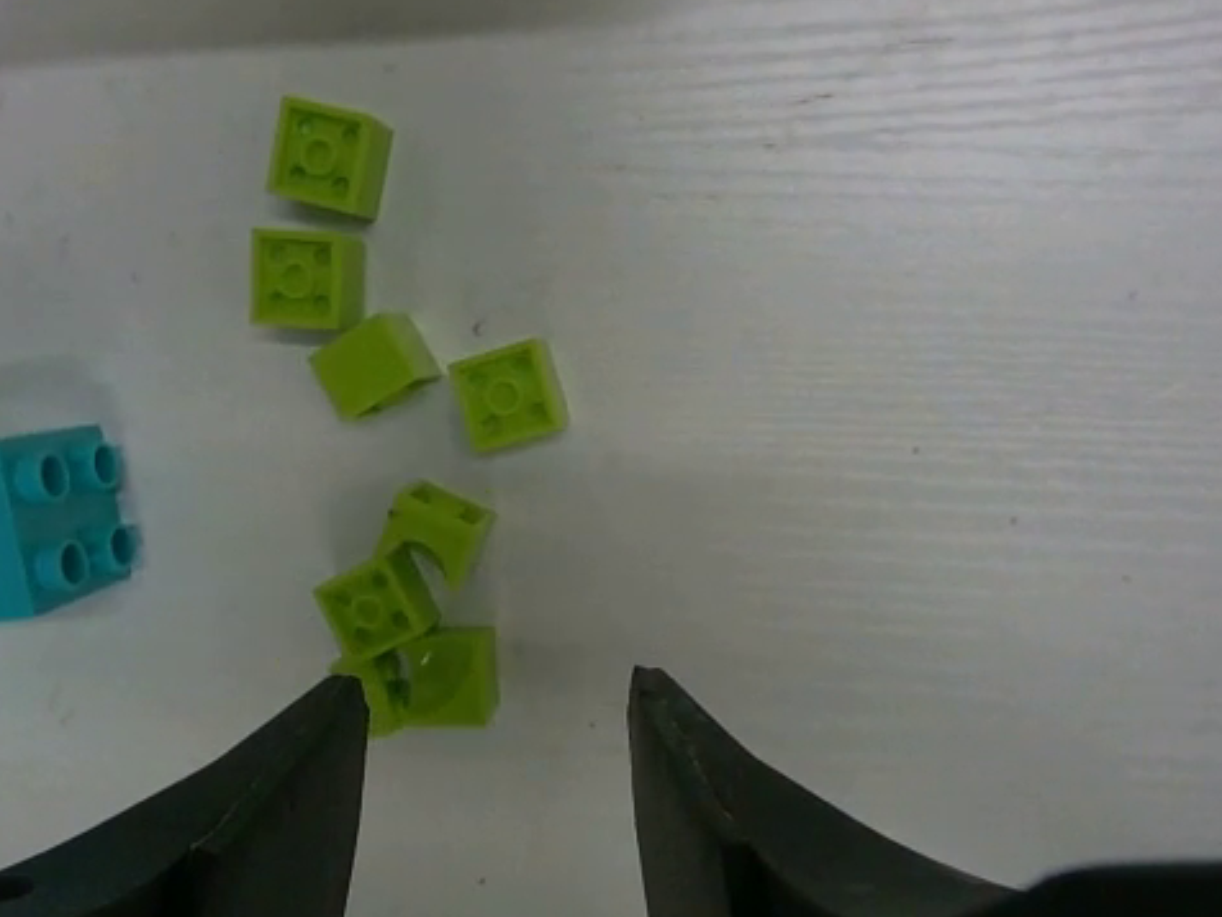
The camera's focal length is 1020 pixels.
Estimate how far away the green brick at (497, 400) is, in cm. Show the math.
Actual span ≈ 1.7 cm
Opposite edges: (463, 411), (559, 381)
Span in the image = sqrt((559 - 463)^2 + (411 - 381)^2) = 101 px
Depth = focal length * actual span / span in the image = 1020 * 1.7 / 101 = 17.2 cm
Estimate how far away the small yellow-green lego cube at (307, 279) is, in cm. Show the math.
Actual span ≈ 1.9 cm
Opposite edges: (252, 279), (363, 279)
Span in the image = 363 - 252 = 111 px
Depth = focal length * actual span / span in the image = 1020 * 1.9 / 111 = 17.5 cm
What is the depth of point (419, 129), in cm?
17.6
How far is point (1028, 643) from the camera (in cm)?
17.9
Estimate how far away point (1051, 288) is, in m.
0.165
